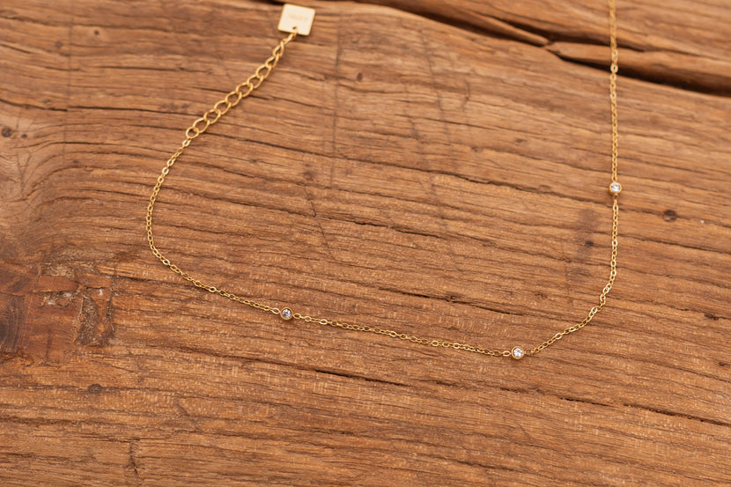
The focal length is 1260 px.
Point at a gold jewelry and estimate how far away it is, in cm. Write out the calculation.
Location: (228, 101)
Edge pixels: (146, 219), (614, 142)
Apparent span = √((614 − 146)² + (219 − 142)²) = 474 px
Actual span ≈ 10.2 cm
Depth = focal length × actual span ÷ apparent span = 1260 × 10.2 ÷ 474 = 27.1 cm
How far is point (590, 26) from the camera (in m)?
0.277
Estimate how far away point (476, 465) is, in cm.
24.9
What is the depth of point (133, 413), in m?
0.248
